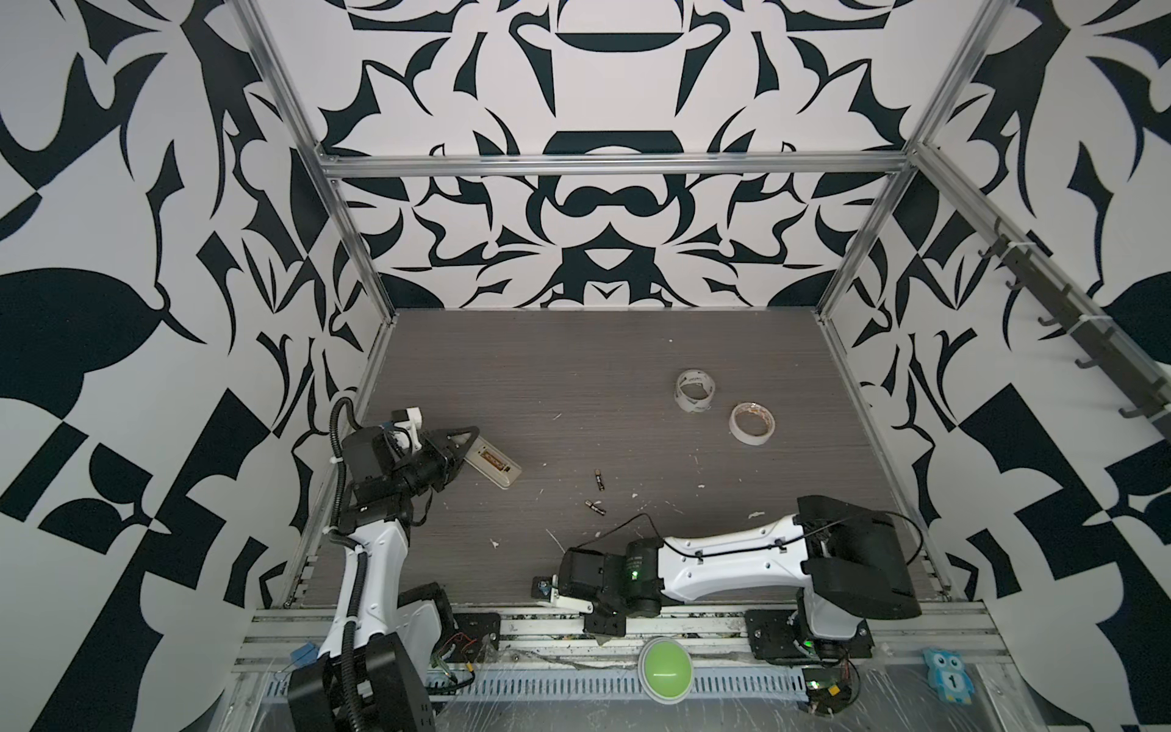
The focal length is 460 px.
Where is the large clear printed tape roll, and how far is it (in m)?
(694, 390), 1.070 m
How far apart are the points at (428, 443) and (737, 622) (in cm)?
58.9
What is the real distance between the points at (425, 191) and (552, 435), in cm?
60.0
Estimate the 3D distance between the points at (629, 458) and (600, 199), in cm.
56.8
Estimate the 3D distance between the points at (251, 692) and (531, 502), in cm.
50.6
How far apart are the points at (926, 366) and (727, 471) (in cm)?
44.0
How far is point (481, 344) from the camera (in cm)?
121.7
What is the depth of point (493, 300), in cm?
124.7
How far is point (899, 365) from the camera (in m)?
0.997
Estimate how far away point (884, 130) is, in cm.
91.1
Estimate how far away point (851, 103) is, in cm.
87.6
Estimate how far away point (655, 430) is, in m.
1.017
